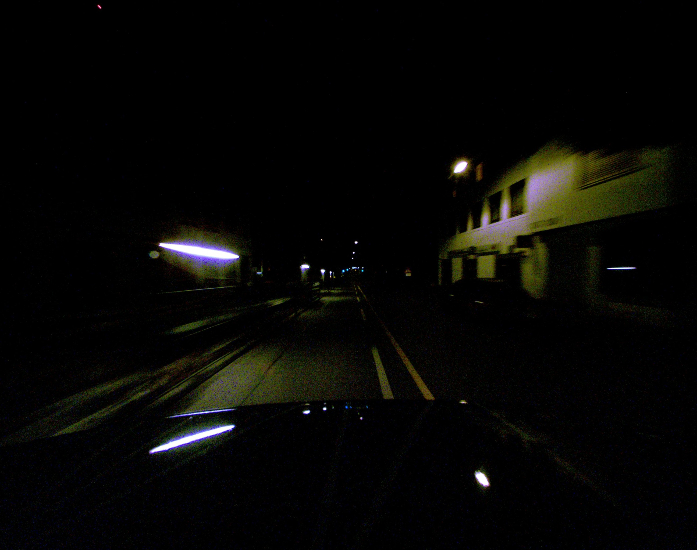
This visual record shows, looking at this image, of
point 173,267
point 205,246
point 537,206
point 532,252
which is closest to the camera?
point 537,206

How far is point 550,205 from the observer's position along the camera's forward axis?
30.5ft

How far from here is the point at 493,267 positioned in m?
14.0

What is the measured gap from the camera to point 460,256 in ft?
59.9

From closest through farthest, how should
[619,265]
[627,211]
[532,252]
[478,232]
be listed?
[627,211]
[619,265]
[532,252]
[478,232]

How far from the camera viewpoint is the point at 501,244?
1318 cm

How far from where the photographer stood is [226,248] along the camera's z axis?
938 inches

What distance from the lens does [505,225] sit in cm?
1280

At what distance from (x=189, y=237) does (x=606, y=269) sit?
23.1 meters

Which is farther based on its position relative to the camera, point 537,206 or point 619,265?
point 537,206

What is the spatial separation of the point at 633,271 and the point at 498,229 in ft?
22.0

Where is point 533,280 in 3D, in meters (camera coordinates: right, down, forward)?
(8.18, 0.13, 10.93)

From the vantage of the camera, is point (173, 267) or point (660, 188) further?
point (173, 267)

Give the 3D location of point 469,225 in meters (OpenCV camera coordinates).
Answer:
(8.18, -3.57, 16.80)

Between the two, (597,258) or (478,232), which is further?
(478,232)

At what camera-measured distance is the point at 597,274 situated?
318 inches

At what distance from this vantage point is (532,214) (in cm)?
1021

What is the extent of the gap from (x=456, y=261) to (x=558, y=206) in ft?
33.2

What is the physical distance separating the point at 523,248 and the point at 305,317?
32.8ft

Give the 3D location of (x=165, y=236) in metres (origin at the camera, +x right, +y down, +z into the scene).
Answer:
(-12.12, -2.68, 16.08)

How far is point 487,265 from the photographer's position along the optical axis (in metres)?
14.6

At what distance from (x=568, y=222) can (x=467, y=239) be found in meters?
8.67

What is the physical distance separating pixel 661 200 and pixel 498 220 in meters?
8.70
